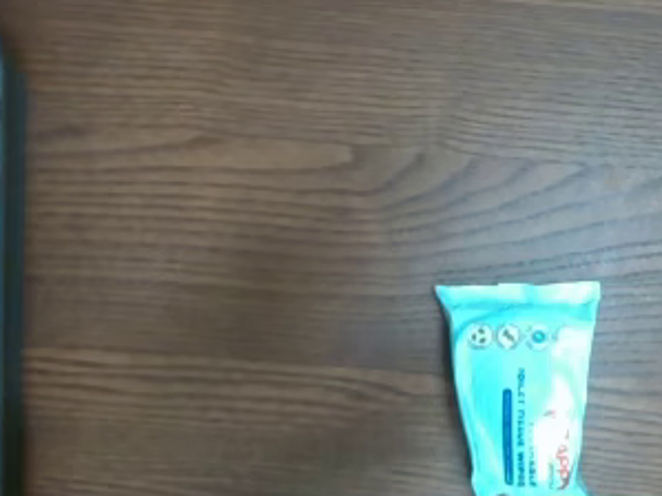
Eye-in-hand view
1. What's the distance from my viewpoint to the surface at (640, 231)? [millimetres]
383
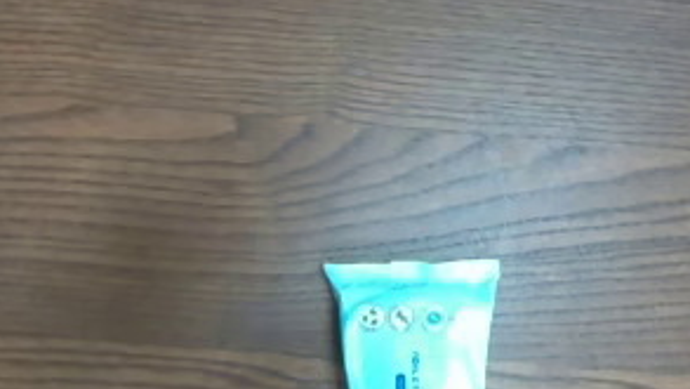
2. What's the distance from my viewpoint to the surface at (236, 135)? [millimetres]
408
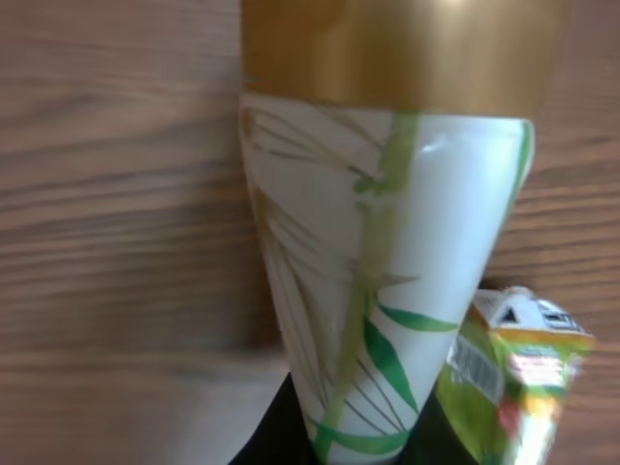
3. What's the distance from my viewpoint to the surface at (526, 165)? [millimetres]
207
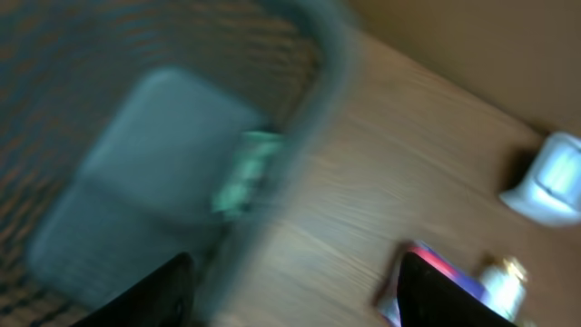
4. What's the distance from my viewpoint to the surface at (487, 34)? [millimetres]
453
